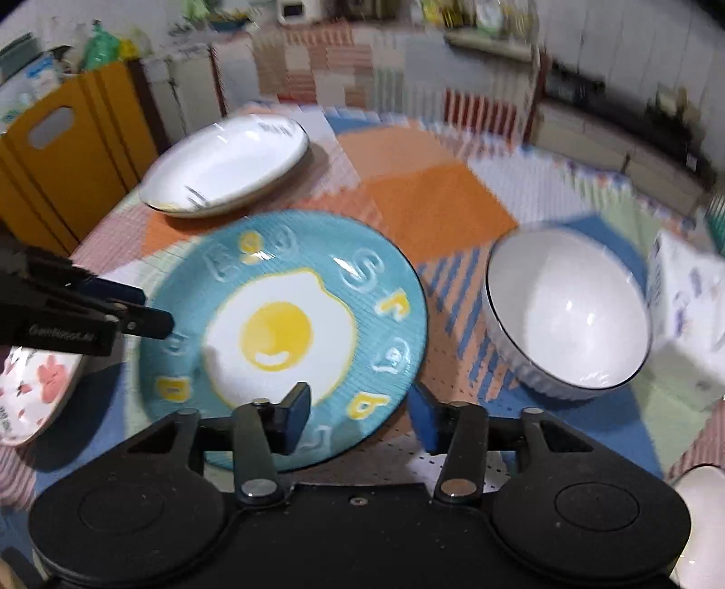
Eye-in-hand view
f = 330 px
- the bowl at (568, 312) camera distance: 21 cm
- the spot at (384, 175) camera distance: 34 cm
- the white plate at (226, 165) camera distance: 37 cm
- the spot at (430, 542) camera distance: 4 cm
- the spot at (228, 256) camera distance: 26 cm
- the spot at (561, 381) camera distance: 15 cm
